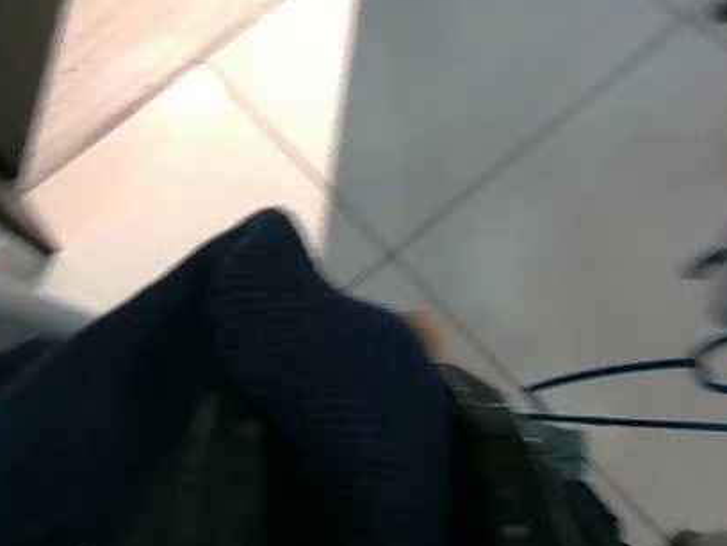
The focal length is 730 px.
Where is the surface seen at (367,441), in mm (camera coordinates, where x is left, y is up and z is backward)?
(0, -18, -77)

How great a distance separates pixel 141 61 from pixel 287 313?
4.394ft

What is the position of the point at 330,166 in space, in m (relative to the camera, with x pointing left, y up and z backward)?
(0.052, 0.162, -1.119)

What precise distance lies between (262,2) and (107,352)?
4.348 ft

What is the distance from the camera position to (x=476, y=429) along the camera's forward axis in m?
0.08

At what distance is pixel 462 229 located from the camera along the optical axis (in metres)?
1.03

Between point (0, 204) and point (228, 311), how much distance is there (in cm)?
99.0

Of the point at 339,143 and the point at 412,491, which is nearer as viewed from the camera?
the point at 412,491

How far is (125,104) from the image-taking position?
1.26m

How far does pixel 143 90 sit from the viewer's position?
1.27 metres

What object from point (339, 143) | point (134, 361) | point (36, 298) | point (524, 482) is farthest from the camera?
point (339, 143)

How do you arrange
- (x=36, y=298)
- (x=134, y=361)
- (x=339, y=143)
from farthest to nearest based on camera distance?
(x=339, y=143) → (x=36, y=298) → (x=134, y=361)

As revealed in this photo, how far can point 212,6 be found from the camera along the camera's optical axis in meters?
1.34

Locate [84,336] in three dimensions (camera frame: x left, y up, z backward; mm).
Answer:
(43, -10, -107)

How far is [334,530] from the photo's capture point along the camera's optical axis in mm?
75

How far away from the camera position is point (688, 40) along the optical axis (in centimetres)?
112.0

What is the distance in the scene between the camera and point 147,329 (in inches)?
3.98

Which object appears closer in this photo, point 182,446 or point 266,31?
point 182,446

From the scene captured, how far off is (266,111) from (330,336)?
1.15 metres

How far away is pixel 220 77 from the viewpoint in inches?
49.26

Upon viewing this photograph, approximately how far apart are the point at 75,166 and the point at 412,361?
48.99 inches

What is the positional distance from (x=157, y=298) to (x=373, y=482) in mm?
43

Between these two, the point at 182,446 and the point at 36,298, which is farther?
the point at 36,298
